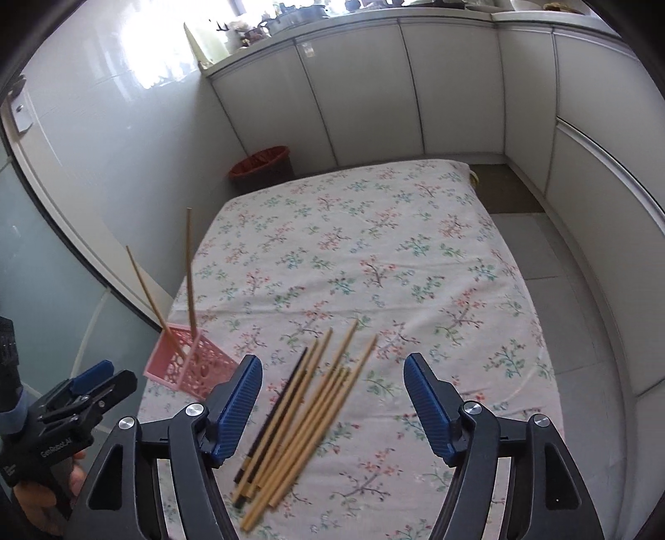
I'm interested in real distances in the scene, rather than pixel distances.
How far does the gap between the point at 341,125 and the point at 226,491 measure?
3.828 feet

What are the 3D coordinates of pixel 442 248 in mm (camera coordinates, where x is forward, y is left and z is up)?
(353, -160, 65)

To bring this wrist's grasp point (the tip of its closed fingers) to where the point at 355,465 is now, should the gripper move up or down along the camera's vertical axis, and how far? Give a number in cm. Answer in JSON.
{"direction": "down", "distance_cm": 13.8}

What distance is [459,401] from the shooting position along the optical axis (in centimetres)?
7.8

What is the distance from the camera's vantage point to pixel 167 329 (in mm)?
267

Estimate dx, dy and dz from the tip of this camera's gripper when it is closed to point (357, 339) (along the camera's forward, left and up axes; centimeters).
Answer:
(17.9, -2.8, -2.1)

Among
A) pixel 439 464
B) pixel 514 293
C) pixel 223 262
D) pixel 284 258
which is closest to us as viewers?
pixel 439 464

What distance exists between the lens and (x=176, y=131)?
2.023 ft

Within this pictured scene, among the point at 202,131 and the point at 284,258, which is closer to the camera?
the point at 284,258

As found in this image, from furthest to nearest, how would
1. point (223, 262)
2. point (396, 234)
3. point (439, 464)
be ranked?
point (223, 262), point (396, 234), point (439, 464)

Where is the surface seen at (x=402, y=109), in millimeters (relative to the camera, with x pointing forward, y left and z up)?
(813, -278, 734)

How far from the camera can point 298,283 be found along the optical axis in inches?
15.24

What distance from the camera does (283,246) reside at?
45.1 centimetres

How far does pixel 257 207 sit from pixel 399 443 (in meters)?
0.546

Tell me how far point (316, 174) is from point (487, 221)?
91.9cm

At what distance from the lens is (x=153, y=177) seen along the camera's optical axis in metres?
0.555

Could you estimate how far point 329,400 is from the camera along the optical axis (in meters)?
0.267

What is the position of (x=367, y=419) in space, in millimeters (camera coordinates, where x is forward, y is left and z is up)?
(244, -36, -133)

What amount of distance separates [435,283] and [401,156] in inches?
35.77

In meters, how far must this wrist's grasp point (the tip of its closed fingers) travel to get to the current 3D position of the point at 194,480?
0.093

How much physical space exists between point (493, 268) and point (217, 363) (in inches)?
14.89

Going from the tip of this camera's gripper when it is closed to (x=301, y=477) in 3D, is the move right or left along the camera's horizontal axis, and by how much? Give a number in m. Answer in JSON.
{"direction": "left", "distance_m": 0.036}

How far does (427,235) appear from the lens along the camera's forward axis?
374mm

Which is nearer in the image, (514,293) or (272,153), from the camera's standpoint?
(514,293)

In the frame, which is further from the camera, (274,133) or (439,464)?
(274,133)

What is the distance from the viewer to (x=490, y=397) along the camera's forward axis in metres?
0.215

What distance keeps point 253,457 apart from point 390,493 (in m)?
0.156
